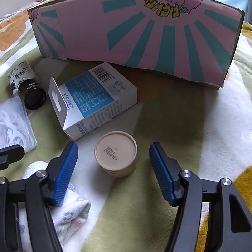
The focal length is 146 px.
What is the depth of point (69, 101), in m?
0.153
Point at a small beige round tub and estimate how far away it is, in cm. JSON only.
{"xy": [116, 154], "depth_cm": 11.0}
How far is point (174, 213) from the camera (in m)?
0.084
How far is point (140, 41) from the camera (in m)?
0.153
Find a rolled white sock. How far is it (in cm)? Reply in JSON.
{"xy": [65, 212], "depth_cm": 7.2}
